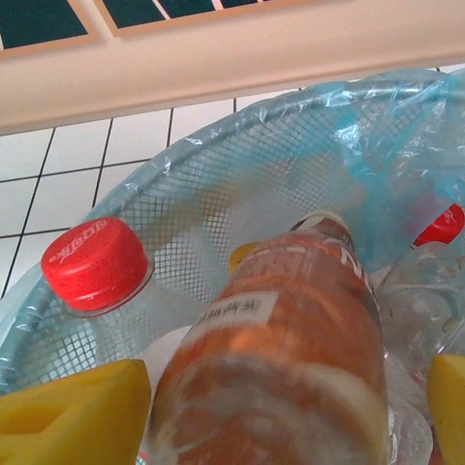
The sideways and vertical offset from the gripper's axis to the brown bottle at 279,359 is 0.2 cm to the left and 1.6 cm up.
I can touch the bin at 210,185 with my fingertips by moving 3.4 cm to the left, 1.4 cm up and 10.3 cm forward.
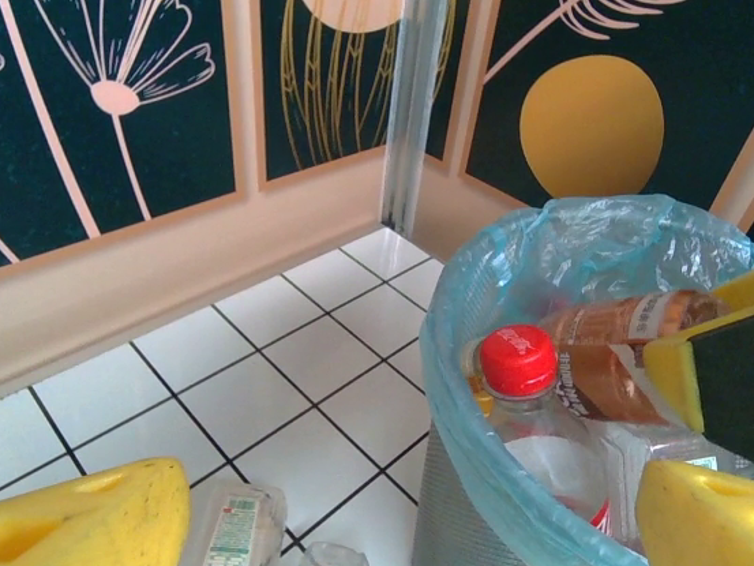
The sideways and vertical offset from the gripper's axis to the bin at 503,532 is 3.7 cm to the right and 10.8 cm down.
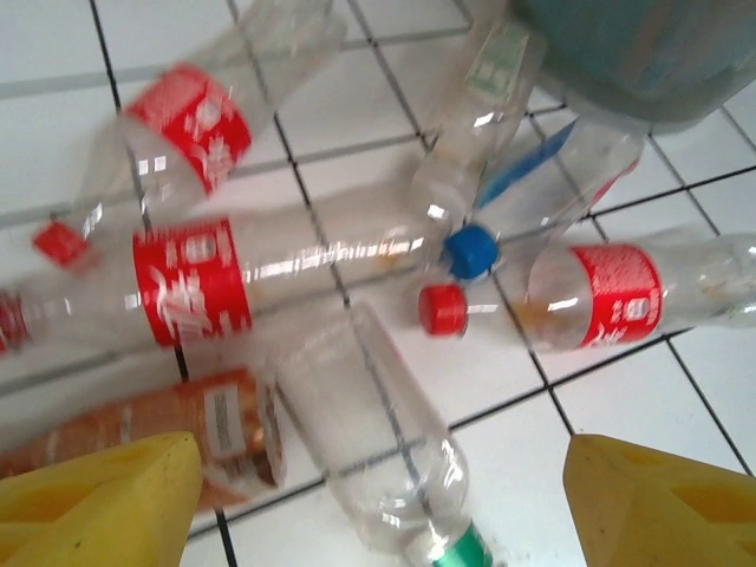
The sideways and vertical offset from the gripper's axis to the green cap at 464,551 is 3.7 cm to the right and 12.1 cm down.
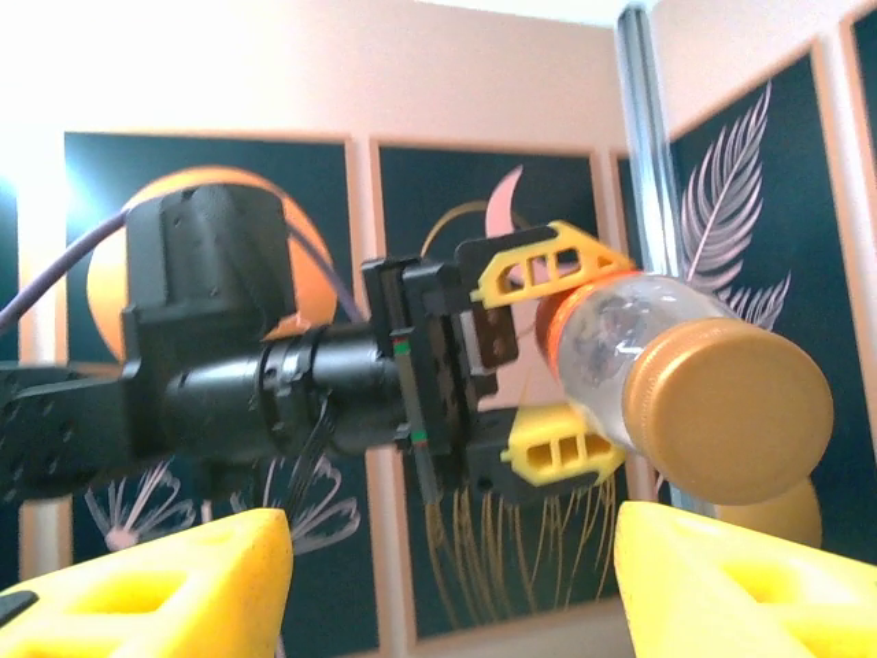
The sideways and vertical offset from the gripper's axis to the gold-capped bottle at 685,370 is 5.3 cm to the right and 1.2 cm up.
